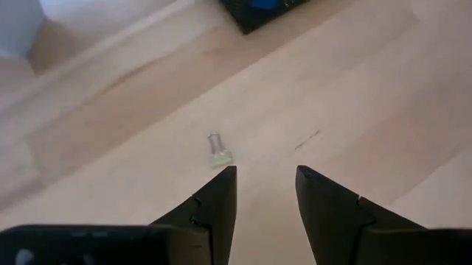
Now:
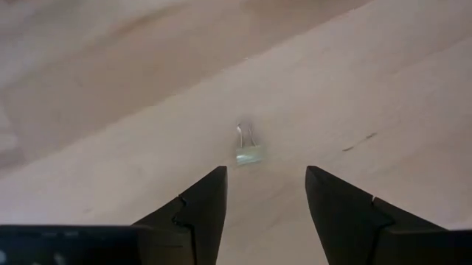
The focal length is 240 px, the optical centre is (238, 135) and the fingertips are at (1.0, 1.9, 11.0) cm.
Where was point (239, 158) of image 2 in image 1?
[212, 162]
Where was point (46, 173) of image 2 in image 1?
[60, 195]
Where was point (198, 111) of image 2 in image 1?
[176, 130]
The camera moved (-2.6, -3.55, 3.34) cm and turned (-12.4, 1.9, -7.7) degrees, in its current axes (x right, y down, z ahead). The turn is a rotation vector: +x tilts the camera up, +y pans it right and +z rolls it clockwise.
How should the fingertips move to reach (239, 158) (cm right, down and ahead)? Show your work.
Match in image 1: (212, 162)
Lens distortion: small
Without the rotation = (212, 162) rotated by (12.4, -1.9, 7.7) degrees = (204, 106)
Shift in y = 106 - 158 = -52 px
Pixels from centre = 106 - 135 = -29 px
Depth = (focal length × move down - pixels from centre × move ahead) / shift = (240 × (-3.55) - (-29) × 3.34) / (-52) = (-852 - (-96.86)) / (-52) = -755.14 / (-52) = 14.5 cm
Right of the camera = (x - centre x) × depth / focal length = (239 - 238) × 14.5 / 240 = 0.1 cm
Down from the camera = (y - centre y) × depth / focal length = (158 - 135) × 14.5 / 240 = 1.4 cm
From the fingertips = (right, down, depth) - fingertips = (0.1, 1.4, 14.5) - (1.0, 1.9, 11.0) = (-0.9, -0.5, 3.5) cm
Between the fingers? no
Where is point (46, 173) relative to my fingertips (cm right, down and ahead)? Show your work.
Match in image 1: (60, 195)
Lens distortion: small
Without the rotation = (60, 195) rotated by (12.4, -1.9, 7.7) degrees = (48, 118)
Shift in y = 118 - 173 = -55 px
Pixels from centre = 118 - 135 = -17 px
Depth = (focal length × move down - pixels from centre × move ahead) / shift = (240 × (-3.55) - (-17) × 3.34) / (-55) = (-852 - (-56.78)) / (-55) = -795.22 / (-55) = 14.5 cm
Right of the camera ≈ -11.8 cm
Down from the camera ≈ 2.3 cm
From the fingertips = (right, down, depth) - fingertips = (-11.8, 2.3, 14.5) - (1.0, 1.9, 11.0) = (-12.8, 0.4, 3.5) cm
Between the fingers? no
